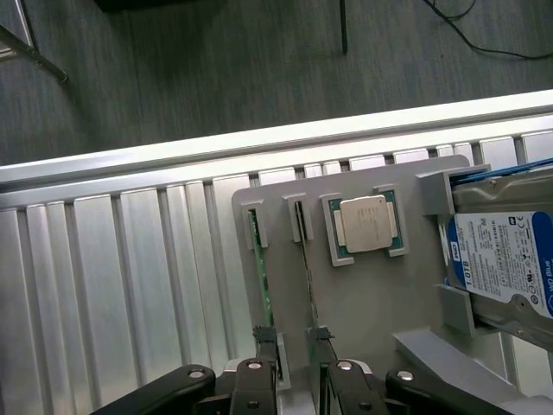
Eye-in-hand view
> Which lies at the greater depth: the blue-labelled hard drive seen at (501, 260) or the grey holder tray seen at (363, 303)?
The grey holder tray is the farther one.
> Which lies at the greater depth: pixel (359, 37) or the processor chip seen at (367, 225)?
Pixel (359, 37) is the farther one.
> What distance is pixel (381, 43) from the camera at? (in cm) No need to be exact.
Its depth is about 118 cm.
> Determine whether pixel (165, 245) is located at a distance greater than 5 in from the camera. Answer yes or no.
Yes
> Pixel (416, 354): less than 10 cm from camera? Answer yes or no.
No
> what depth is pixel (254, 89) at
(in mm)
Estimated at 1146 mm.
